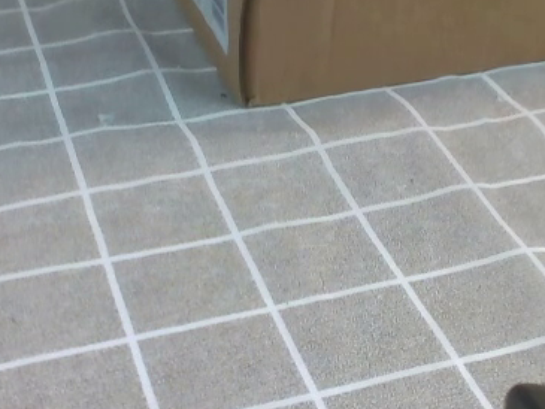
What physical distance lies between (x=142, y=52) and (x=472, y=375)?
0.741 feet

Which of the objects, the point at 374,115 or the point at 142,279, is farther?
the point at 374,115

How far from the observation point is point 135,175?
35.4 cm

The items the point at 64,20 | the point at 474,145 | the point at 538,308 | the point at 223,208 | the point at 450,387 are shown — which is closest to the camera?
the point at 450,387

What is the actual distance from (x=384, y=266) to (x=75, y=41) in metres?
0.20

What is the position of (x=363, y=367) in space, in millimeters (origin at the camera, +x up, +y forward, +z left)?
(-51, 283, -29)

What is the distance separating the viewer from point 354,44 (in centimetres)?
39.1

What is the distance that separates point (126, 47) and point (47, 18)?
4.8 cm

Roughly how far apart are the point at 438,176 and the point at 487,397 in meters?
0.11

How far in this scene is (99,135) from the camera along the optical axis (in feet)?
1.23

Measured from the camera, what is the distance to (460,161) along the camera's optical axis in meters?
0.37

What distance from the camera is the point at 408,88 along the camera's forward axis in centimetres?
41.1

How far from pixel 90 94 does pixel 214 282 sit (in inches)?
5.12

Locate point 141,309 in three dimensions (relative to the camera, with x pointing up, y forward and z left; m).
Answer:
(-0.035, 0.297, 0.044)

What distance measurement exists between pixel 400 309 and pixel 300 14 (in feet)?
0.44

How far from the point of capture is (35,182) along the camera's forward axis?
0.35 m

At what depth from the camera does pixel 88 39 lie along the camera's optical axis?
435 millimetres

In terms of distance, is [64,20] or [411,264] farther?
[64,20]

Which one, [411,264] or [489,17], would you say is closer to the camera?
[411,264]

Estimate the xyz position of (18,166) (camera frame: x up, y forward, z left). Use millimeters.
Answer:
(15, 355, 100)

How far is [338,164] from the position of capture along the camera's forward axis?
1.198ft

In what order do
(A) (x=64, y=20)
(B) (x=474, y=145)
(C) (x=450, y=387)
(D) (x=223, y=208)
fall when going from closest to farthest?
(C) (x=450, y=387) → (D) (x=223, y=208) → (B) (x=474, y=145) → (A) (x=64, y=20)

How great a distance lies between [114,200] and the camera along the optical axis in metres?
0.34
